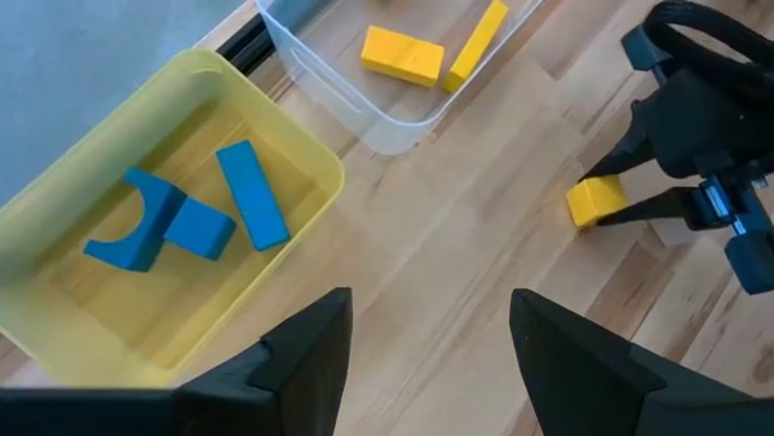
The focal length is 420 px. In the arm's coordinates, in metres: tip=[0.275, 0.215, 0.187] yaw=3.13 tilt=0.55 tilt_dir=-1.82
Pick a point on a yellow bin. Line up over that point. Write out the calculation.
Yellow bin: at (109, 324)
Spot straight below the gripper: (377, 314)
Offset right in the picture: about -0.180 m
Offset up in the picture: about -0.006 m
Picture right, in the arm's axes = (cos(yaw), sin(yaw)) = (cos(3.13), sin(3.13)) = (-1.000, 0.012)
Picture up, in the arm's axes = (-sin(yaw), cos(yaw)) = (-0.012, -1.000)
Move = offset right * picture right + offset up * picture up = -0.180 * (-1.000, 0.012) + (-0.006) * (-0.012, -1.000) = (0.180, 0.004) m
Goal = tip + move = (0.275, 0.215) + (0.180, 0.004) = (0.455, 0.219) m
Distance to move = sqrt(0.180^2 + 0.004^2) = 0.180 m
Already lined up (within 0.02 m)? 0.180 >= 0.02, so no
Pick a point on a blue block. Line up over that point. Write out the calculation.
Blue block: at (247, 181)
Spot straight below the gripper: (377, 314)
Offset right in the picture: about -0.092 m
Offset up in the picture: about 0.089 m
Picture right, in the arm's axes = (cos(yaw), sin(yaw)) = (cos(3.13), sin(3.13)) = (-1.000, 0.012)
Picture up, in the arm's axes = (-sin(yaw), cos(yaw)) = (-0.012, -1.000)
Move = offset right * picture right + offset up * picture up = -0.092 * (-1.000, 0.012) + 0.089 * (-0.012, -1.000) = (0.091, -0.090) m
Goal = tip + move = (0.275, 0.215) + (0.091, -0.090) = (0.366, 0.125) m
Distance to move = sqrt(0.091^2 + (-0.090)^2) = 0.128 m
Already lined up (within 0.02 m)? 0.128 >= 0.02, so no
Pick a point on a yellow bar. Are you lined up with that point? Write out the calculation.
Yellow bar: at (402, 57)
Spot straight below the gripper: (377, 314)
Offset right in the picture: about 0.016 m
Offset up in the picture: about 0.190 m
Picture right, in the arm's axes = (cos(yaw), sin(yaw)) = (cos(3.13), sin(3.13)) = (-1.000, 0.012)
Picture up, in the arm's axes = (-sin(yaw), cos(yaw)) = (-0.012, -1.000)
Move = offset right * picture right + offset up * picture up = 0.016 * (-1.000, 0.012) + 0.190 * (-0.012, -1.000) = (-0.018, -0.190) m
Goal = tip + move = (0.275, 0.215) + (-0.018, -0.190) = (0.257, 0.025) m
Distance to move = sqrt((-0.018)^2 + (-0.190)^2) = 0.191 m
Lined up (within 0.02 m)? 0.191 >= 0.02, so no
